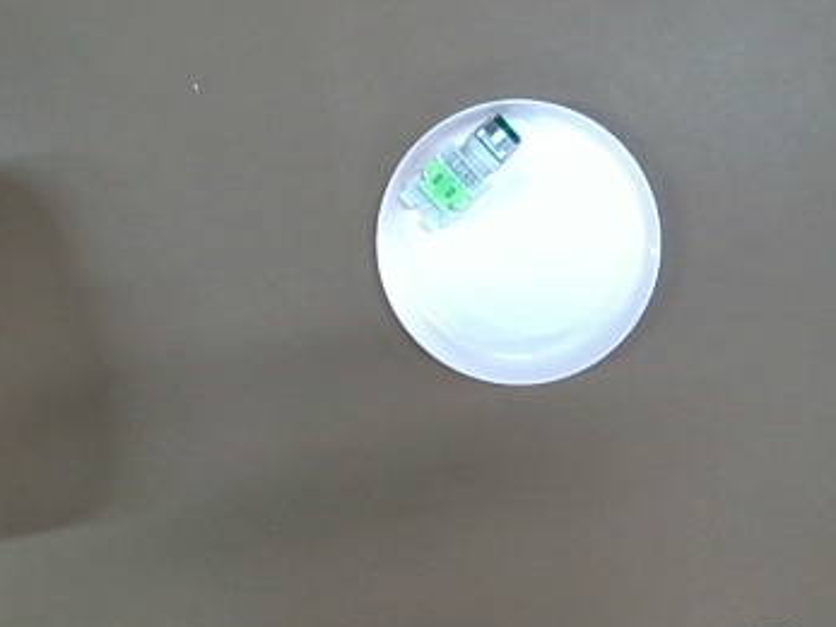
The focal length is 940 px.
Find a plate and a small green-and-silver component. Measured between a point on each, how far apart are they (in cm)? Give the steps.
Plate: pixel (524, 293), depth ≈ 62.2 cm
Small green-and-silver component: pixel (454, 174), depth ≈ 58.9 cm
Gap in the image plane ≈ 8.6 cm
Depth gap = 62.2 − 58.9 = 3.3 cm
Total distance = √(gap in the image plane² + depth gap²) = √(8.6² + 3.3²) = 9.2 cm
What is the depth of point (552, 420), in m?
0.636
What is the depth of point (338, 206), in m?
0.622
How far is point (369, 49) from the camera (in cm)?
60.9
